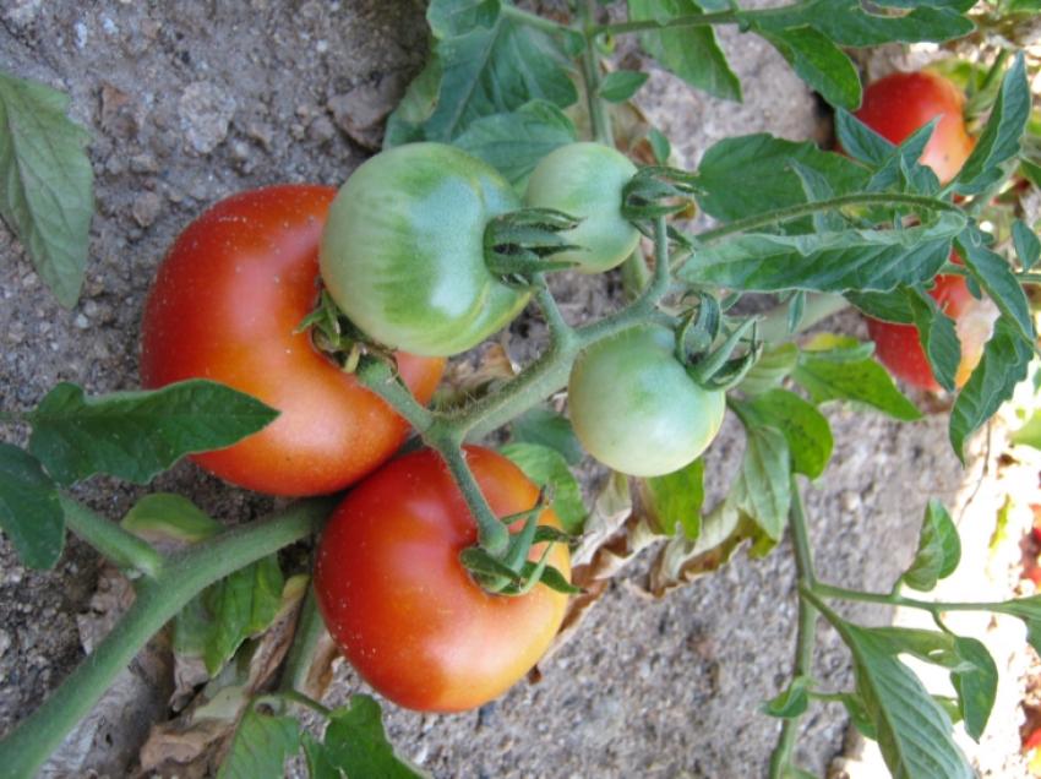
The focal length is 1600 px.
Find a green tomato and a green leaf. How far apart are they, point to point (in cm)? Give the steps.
Green tomato: at (418, 249), depth ≈ 34.9 cm
Green leaf: at (826, 259), depth ≈ 34.9 cm
Offset across the image ≈ 8.9 cm
Depth offset = 34.9 − 34.9 = 0.0 cm
Total distance = √(offset across the image² + depth offset²) = √(8.9² + 0.0²) = 8.9 cm
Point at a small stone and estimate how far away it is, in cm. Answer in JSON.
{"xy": [205, 115], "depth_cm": 47.4}
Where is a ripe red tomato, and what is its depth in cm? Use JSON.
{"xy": [261, 344], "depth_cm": 38.8}
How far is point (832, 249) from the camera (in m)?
0.349
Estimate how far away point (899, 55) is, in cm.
60.8
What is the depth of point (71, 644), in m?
0.437
